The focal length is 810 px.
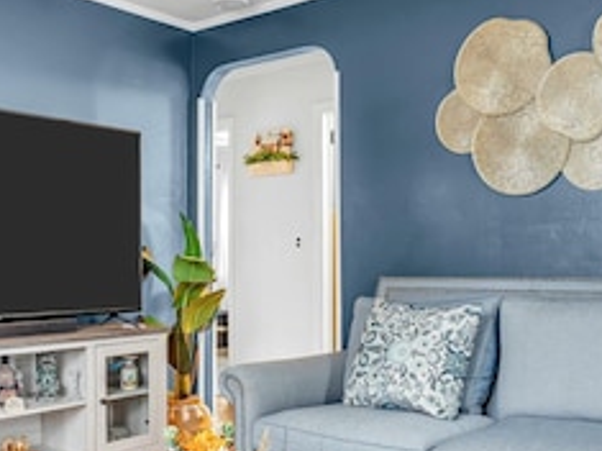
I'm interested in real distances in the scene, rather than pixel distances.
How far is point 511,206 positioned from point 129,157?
1883 millimetres

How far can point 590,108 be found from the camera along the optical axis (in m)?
3.30

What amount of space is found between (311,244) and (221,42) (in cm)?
155

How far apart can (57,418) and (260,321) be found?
2.26m

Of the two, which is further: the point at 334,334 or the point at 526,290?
the point at 334,334

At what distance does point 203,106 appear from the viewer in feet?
16.0

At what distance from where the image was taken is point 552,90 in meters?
3.40

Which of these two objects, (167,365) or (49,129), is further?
(167,365)

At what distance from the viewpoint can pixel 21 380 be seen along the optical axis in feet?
11.8

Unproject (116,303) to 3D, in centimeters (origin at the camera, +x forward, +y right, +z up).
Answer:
(400, -93, -39)

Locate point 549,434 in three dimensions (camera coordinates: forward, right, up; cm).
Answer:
(256, 77, -65)

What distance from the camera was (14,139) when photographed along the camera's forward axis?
359 cm

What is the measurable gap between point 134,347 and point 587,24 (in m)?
2.46

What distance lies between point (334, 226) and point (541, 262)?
2.23m

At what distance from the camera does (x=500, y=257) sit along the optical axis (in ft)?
11.7

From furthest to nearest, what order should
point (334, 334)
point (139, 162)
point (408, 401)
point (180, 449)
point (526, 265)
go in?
1. point (334, 334)
2. point (139, 162)
3. point (526, 265)
4. point (408, 401)
5. point (180, 449)

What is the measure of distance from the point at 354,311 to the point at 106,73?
1.87 meters

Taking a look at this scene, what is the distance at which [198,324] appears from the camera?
14.5 feet

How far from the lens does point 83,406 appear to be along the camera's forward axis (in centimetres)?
367

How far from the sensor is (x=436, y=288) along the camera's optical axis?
3.52 m

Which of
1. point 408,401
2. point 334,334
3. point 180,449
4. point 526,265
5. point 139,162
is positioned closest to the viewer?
point 180,449

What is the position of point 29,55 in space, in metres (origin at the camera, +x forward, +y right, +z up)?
(3.99, -1.35, 0.84)
